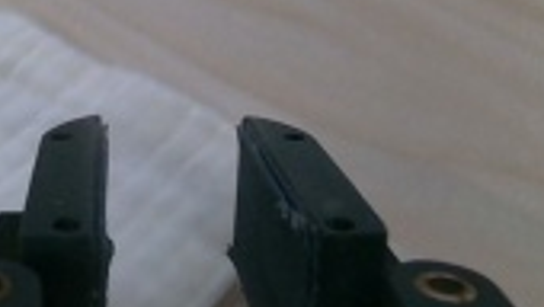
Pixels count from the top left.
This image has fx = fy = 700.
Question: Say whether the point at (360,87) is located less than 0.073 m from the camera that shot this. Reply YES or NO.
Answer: NO.

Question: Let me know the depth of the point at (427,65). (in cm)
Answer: Around 14.8 cm.

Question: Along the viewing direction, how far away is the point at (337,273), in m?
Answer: Somewhere near 0.074 m.

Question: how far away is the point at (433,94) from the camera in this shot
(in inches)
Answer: It's about 5.7 in away.

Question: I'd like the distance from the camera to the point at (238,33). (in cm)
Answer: About 14.9 cm from the camera.

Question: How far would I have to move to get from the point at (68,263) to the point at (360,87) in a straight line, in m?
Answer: It's about 0.086 m.

